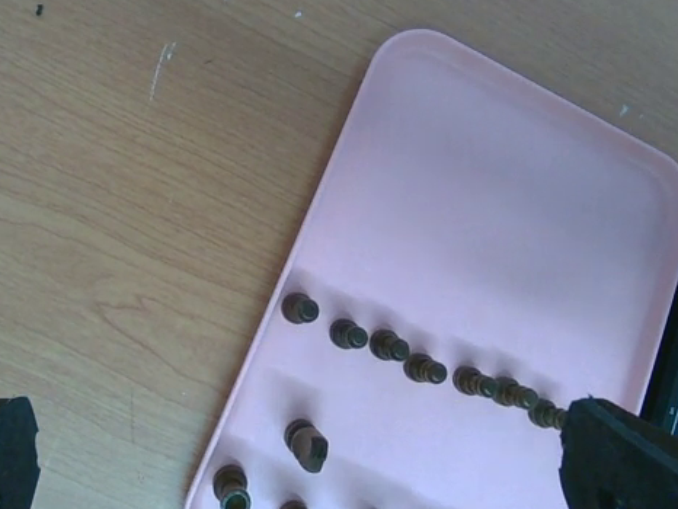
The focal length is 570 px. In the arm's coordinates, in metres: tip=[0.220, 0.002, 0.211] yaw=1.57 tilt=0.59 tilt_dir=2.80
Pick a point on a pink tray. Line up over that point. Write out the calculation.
Pink tray: pixel (486, 221)
Going straight down, the gripper lands at: (214, 341)
Error right in the image: about 0.153 m
Error up in the image: about 0.065 m
Image right, in the arm's axes = (cos(yaw), sin(yaw)) = (cos(1.57), sin(1.57)) = (0.001, 1.000)
Image up, in the arm's axes = (-sin(yaw), cos(yaw)) = (-1.000, 0.001)
Move = error right * image right + error up * image up = 0.153 * (0.001, 1.000) + 0.065 * (-1.000, 0.001) = (-0.065, 0.153) m
New position = tip + move = (0.220, 0.002) + (-0.065, 0.153) = (0.155, 0.155) m
Length of the move = sqrt((-0.065)^2 + 0.153^2) = 0.166 m
Lined up before the move (within 0.02 m)? 0.166 >= 0.02, so no
